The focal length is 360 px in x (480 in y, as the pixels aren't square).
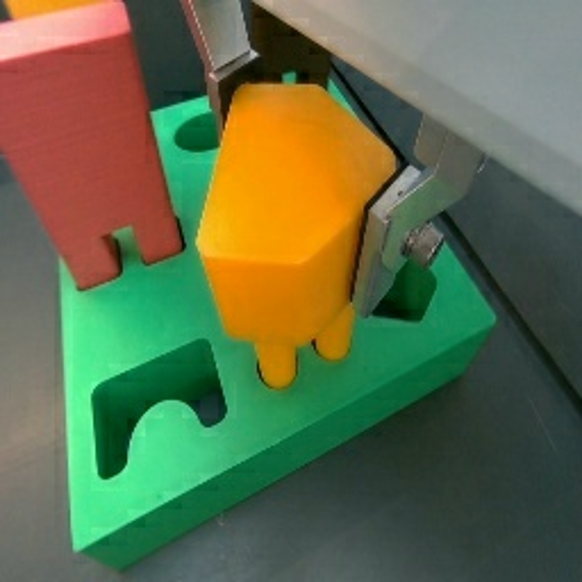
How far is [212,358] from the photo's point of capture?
207 mm

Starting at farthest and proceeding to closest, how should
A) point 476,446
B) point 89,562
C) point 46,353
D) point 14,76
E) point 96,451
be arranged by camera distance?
point 46,353 > point 476,446 > point 89,562 > point 96,451 > point 14,76

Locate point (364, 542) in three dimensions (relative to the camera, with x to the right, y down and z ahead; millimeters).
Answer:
(44, 104, 194)

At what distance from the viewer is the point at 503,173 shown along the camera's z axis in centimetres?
27.4

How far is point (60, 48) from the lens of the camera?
13.6cm

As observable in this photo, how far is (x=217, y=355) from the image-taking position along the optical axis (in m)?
0.189

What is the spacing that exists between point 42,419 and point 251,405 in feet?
0.478

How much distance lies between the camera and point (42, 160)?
6.19 inches

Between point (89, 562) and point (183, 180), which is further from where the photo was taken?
point (183, 180)

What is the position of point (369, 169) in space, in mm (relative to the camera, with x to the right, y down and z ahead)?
(30, -32, 124)

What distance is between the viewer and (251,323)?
0.436 ft

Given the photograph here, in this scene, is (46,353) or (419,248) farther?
(46,353)

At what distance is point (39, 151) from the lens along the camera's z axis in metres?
0.154

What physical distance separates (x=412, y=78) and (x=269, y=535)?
7.29 inches

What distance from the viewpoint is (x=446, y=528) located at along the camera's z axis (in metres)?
0.198

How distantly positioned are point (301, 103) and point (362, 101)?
27.6 centimetres

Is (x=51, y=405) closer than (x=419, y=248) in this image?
No

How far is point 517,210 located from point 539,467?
138 millimetres

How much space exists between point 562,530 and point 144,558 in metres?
0.232

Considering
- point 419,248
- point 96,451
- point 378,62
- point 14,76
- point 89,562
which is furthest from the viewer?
point 89,562

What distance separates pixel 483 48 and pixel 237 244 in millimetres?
73

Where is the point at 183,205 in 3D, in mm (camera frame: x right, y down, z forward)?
(-69, -43, 240)

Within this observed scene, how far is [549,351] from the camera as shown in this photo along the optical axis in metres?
0.240
